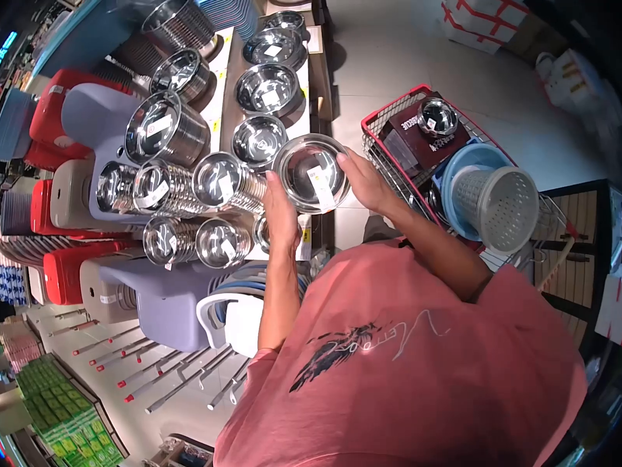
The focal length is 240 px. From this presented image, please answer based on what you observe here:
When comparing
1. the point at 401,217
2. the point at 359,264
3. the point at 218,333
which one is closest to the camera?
the point at 401,217

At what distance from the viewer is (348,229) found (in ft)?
4.761

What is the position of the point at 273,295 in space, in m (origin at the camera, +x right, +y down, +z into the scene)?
(-0.062, 0.104, 0.384)

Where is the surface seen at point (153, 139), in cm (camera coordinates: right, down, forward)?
(-43.4, -26.6, 52.1)

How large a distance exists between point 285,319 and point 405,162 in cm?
71.3

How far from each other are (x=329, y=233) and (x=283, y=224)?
106.0cm

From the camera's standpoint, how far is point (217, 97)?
56.8cm

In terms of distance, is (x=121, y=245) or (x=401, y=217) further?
(x=121, y=245)

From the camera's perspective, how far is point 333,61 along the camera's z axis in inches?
55.54

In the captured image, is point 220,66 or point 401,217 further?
point 220,66

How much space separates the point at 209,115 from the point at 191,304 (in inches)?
24.77

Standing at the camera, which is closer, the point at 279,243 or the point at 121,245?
the point at 279,243

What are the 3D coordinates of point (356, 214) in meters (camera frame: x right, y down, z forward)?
(0.281, -0.119, 1.468)

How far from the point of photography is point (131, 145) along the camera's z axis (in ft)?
1.382

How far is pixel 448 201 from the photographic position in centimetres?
65.6

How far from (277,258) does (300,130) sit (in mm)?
460

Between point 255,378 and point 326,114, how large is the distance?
1398 millimetres

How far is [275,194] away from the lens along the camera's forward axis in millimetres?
358

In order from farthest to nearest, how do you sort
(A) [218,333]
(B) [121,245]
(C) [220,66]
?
(B) [121,245]
(A) [218,333]
(C) [220,66]

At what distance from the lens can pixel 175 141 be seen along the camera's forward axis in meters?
0.437

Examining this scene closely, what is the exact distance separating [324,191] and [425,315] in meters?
0.267

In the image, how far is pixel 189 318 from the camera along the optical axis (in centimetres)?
75.5

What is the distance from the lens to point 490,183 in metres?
0.474
